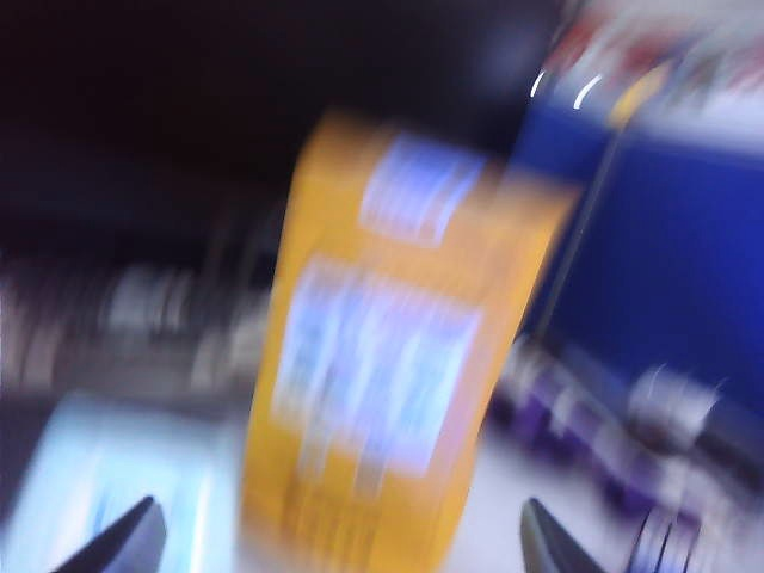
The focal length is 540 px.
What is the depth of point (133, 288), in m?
0.64
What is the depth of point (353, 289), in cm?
33.6
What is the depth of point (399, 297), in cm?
32.7
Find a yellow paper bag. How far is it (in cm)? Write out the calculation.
Pixel: (394, 346)
Opposite edges: (270, 315), (489, 393)
Size in the image = √((489 − 270)² + (393 − 315)²) = 232 px
Actual size ≈ 15.1 cm
Distance from the camera = focal length × actual size / size in the image = 540 × 15.1 / 232 = 35.1 cm
